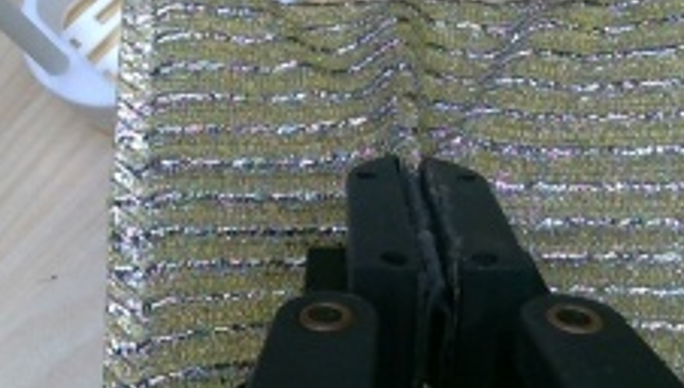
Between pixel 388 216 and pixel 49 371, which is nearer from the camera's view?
pixel 388 216

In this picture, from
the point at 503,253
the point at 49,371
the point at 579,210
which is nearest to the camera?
the point at 503,253

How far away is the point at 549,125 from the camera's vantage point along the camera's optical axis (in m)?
0.141

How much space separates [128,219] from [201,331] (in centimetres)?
2.9

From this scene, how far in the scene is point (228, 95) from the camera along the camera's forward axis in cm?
14.8

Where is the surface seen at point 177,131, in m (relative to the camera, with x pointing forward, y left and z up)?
(0.141, 0.035, 0.013)

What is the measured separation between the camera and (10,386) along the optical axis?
0.197 meters

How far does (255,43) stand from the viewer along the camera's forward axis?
156 mm

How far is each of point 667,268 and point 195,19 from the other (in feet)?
0.375

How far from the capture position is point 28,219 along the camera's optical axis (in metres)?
0.210

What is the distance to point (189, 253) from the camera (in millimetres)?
129

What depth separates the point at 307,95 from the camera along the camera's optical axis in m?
0.151

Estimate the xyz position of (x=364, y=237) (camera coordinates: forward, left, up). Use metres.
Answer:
(0.088, -0.003, -0.006)

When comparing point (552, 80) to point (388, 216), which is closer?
point (388, 216)

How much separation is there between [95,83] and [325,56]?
75mm

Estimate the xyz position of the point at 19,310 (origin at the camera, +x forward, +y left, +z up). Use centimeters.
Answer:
(20.3, 9.9, -3.6)

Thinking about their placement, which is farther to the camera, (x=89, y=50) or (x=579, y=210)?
(x=89, y=50)

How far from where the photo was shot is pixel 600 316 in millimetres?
73

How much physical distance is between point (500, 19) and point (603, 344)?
111 mm

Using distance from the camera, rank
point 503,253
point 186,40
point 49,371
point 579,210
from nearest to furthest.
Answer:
point 503,253 → point 579,210 → point 186,40 → point 49,371

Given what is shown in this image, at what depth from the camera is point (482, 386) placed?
8.2cm

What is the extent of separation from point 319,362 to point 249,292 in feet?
0.198
